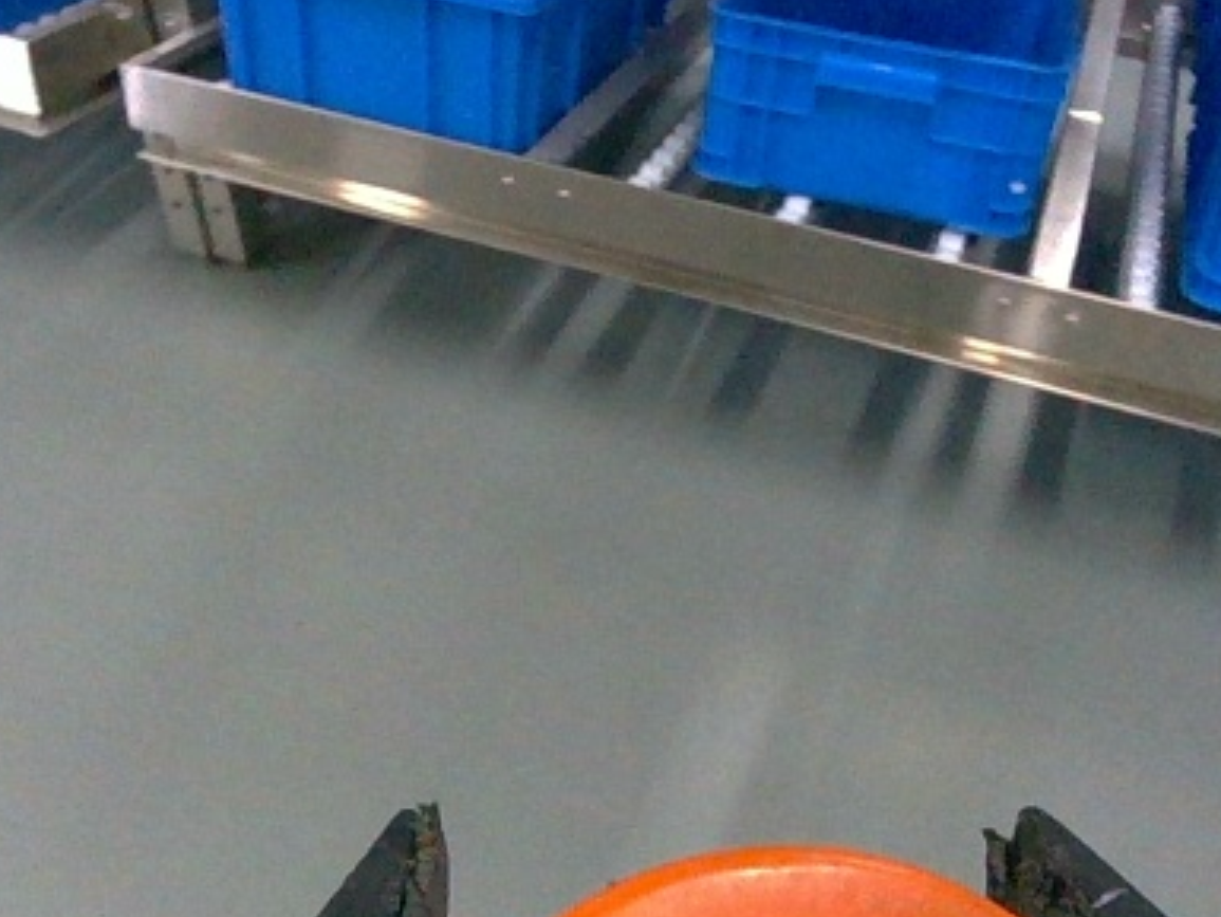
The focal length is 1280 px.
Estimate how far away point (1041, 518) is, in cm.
139.4
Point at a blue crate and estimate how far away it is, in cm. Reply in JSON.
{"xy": [867, 68], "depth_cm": 109.7}
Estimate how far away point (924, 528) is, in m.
1.383
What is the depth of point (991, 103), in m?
1.093
